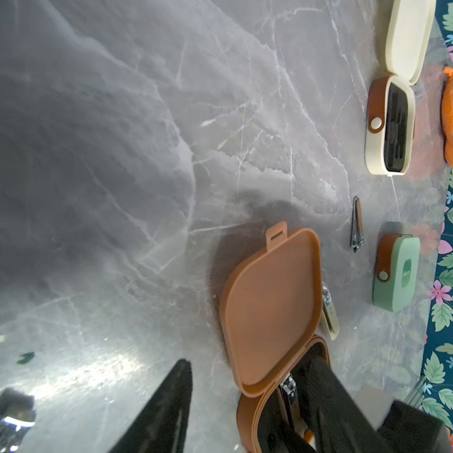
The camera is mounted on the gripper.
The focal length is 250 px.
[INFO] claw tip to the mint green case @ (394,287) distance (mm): 328
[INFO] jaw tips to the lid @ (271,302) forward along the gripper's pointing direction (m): 0.093
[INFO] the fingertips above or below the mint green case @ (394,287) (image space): below
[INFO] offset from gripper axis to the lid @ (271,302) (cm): 1.2 to the right, 5.3 down
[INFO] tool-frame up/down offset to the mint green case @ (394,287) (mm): 142 down
